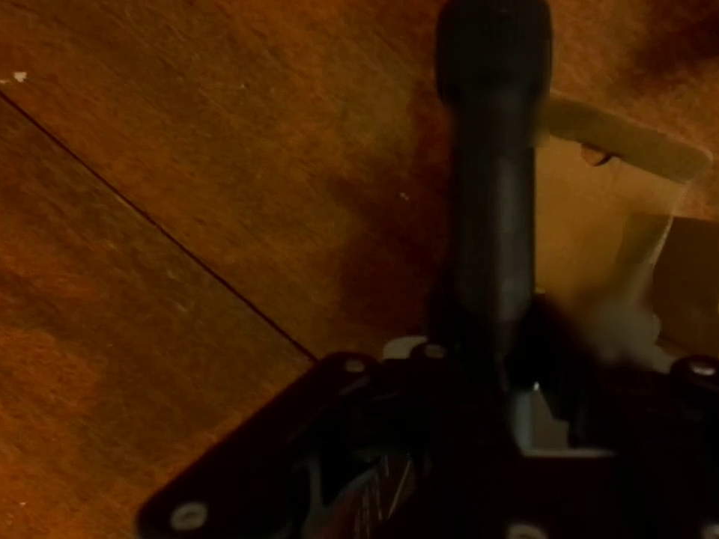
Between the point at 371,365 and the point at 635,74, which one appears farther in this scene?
the point at 635,74

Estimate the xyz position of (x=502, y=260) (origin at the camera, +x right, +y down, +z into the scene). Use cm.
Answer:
(4.1, -0.2, 15.5)

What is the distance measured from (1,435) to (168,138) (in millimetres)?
156

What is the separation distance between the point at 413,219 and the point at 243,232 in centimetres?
7.4

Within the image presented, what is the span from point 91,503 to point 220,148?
17.5 cm

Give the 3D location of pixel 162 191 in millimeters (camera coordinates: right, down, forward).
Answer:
(-83, -33, 239)

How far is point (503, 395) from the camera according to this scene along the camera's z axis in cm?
15.4

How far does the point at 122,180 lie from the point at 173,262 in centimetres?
4.0

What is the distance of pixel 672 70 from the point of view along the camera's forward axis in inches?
8.89

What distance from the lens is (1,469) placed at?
26.1 cm

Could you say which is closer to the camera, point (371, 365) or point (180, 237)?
point (371, 365)

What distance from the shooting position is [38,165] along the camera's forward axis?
238 mm

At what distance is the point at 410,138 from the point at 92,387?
0.589 feet

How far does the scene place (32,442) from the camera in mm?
258

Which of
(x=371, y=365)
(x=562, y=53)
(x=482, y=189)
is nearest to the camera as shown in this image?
(x=371, y=365)

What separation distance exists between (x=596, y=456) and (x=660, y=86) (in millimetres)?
192

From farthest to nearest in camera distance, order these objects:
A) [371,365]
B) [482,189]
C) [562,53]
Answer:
[562,53]
[482,189]
[371,365]

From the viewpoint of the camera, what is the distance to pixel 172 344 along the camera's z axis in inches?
9.80

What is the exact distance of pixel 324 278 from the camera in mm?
241

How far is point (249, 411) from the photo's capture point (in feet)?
0.829

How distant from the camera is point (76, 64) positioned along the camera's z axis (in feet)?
0.758

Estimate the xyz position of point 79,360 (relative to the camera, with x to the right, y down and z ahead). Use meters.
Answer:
(-0.124, 0.041, 0.251)

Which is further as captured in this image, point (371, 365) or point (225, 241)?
point (225, 241)
